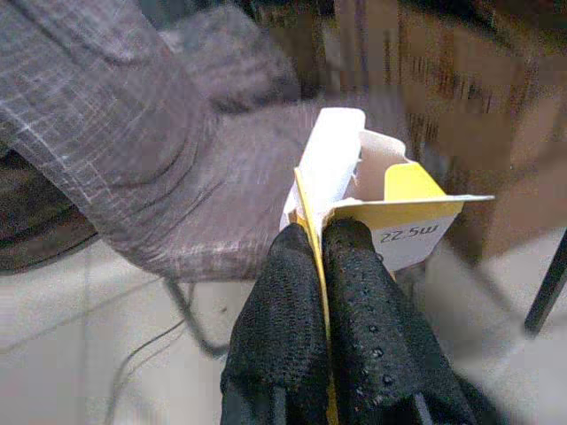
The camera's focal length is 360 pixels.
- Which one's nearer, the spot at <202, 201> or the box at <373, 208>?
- The closer one is the box at <373, 208>.
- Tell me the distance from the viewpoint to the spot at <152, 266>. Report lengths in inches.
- Approximately 21.5 inches.
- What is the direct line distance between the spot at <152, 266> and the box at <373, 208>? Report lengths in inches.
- I get 20.2 inches.
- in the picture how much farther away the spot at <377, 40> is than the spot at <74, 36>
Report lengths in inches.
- 13.8 inches farther.
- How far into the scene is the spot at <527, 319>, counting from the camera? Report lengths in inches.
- That's 27.0 inches.
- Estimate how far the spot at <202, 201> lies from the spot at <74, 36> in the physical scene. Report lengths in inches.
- Around 11.4 inches, point to point.
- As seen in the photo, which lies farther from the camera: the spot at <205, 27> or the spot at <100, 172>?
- The spot at <205, 27> is farther.
